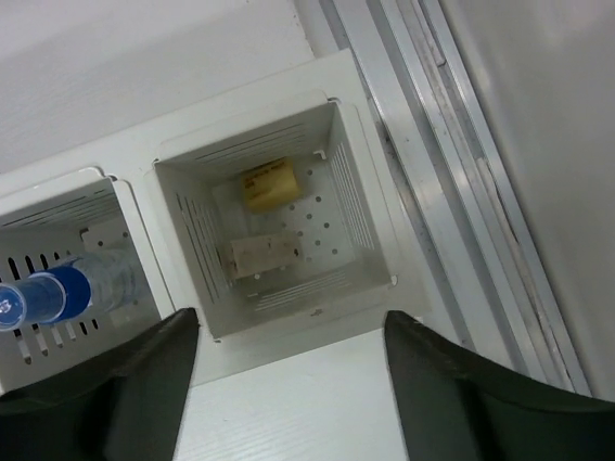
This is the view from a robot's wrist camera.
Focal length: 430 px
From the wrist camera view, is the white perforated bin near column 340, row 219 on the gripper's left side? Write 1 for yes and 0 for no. 0
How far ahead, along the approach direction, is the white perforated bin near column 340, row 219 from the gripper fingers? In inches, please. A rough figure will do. 4 inches
